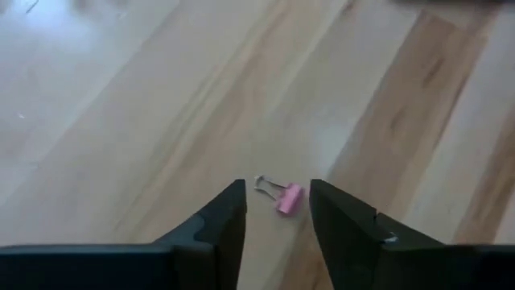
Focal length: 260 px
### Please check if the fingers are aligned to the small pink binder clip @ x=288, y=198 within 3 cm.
Yes

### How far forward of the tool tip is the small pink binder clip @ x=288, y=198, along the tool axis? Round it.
The small pink binder clip @ x=288, y=198 lies ahead of the gripper tips, along the gripper axis, by 2 cm.

